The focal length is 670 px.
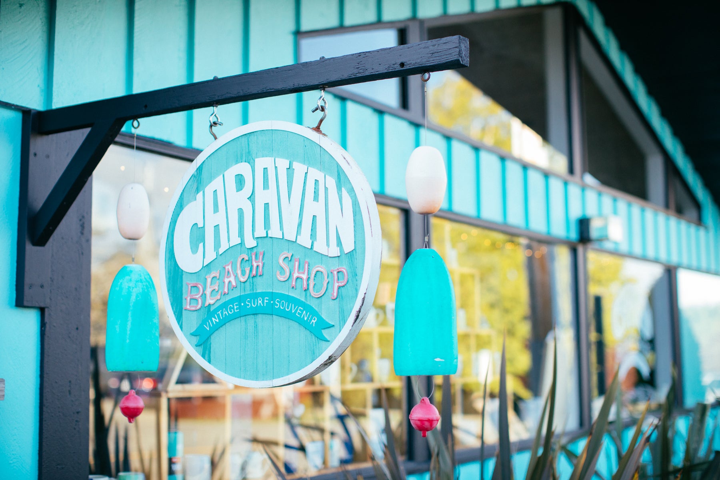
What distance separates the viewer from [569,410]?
5152 millimetres

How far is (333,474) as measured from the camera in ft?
10.8

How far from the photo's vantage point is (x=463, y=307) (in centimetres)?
493

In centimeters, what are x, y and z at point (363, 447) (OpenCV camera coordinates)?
(2, 111, 359)

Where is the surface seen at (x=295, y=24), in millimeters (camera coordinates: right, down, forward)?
(-318, -1063, 3309)

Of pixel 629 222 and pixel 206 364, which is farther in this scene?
pixel 629 222

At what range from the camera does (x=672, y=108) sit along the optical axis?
25.0 feet

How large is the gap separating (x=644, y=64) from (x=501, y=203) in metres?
3.52

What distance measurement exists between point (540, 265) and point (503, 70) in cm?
152

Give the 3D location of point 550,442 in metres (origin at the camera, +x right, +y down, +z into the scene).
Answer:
(0.65, 0.69, 2.28)

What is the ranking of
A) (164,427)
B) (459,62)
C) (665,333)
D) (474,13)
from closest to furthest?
(459,62) → (164,427) → (474,13) → (665,333)

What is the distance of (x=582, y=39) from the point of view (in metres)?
5.97

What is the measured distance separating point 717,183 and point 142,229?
28.8 feet

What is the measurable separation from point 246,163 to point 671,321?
686 cm

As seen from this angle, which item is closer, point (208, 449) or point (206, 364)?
point (206, 364)

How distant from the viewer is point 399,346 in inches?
58.6

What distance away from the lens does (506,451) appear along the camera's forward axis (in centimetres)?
227

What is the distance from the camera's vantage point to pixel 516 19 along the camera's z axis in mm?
5059

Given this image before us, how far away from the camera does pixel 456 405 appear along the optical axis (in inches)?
184

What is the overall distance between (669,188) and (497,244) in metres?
3.70

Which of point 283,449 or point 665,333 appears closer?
point 283,449

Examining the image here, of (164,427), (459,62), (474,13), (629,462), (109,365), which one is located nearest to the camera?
(459,62)

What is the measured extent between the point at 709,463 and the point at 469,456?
176 centimetres
